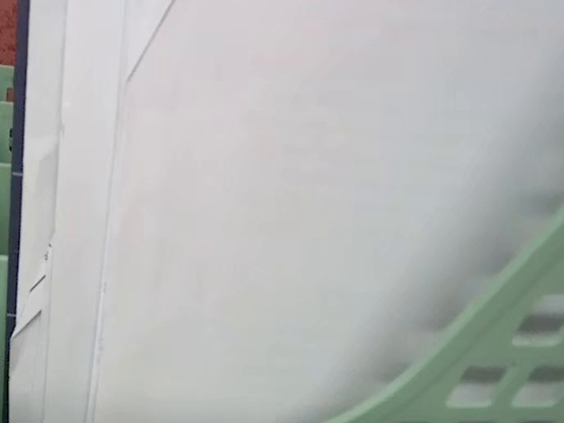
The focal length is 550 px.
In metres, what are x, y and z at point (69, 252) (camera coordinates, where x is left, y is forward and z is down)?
(0.061, 0.151, 0.010)

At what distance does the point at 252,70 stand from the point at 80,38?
0.04 m

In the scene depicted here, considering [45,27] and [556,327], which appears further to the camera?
[556,327]

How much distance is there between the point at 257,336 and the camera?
0.17 metres

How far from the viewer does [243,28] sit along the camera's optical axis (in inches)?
5.98

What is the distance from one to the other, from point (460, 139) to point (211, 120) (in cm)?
7.0

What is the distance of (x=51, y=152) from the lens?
5.87 inches

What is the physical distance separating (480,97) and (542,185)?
33mm

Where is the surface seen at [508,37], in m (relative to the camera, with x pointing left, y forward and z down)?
(-0.054, 0.177, -0.040)

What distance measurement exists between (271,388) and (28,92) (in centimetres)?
11.2

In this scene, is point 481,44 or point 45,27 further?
point 481,44

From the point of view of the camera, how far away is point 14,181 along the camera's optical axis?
16.1cm

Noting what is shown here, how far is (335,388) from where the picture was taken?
186 millimetres

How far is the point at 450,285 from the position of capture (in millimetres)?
191

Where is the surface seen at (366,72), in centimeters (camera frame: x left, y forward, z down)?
(-1.9, 16.5, -3.3)

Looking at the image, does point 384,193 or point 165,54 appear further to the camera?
point 384,193

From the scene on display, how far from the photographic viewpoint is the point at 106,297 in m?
0.15

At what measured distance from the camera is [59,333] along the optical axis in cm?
15.5

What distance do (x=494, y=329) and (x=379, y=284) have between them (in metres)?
0.04

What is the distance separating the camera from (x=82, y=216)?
5.89 inches

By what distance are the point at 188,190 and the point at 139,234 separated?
0.02 meters
